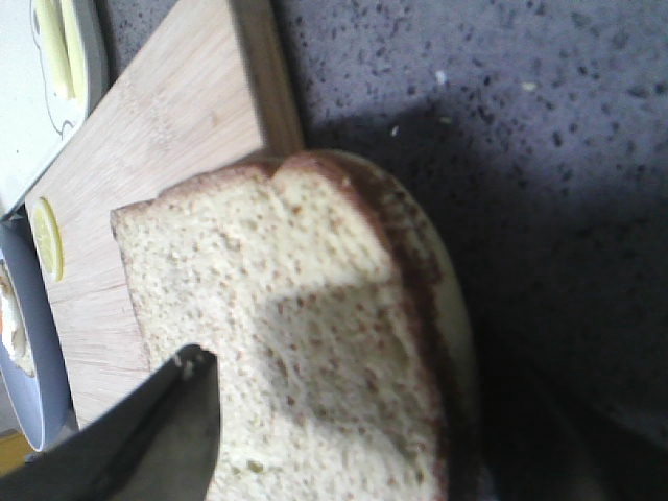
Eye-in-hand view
**Question:** What's the depth of the lemon in this frame? Use centimeters. A rough figure will do. Tell me briefly.
**Answer:** Roughly 35 centimeters.

**Question:** Determine how far the end effector tips are from the bread at (303, 266). Use centimeters. A rough figure will do. Tell me briefly.
**Answer:** 3 centimeters from the fingertips.

**Question:** Camera view: the lemon left or right of the gripper? Tell me briefly.
**Answer:** Left, no doubt.

